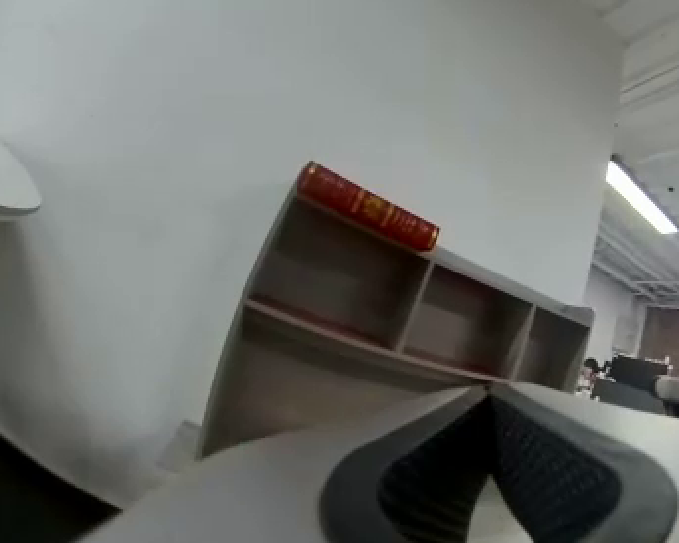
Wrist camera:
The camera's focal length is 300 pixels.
Estimate how far from the lens the point at (586, 111) is. [inches]

about 31.6 inches

Find the depth of the red book. [inches]

about 20.9 inches

Say the depth of the point at (381, 62). [inches]

about 28.3 inches

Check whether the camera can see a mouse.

no

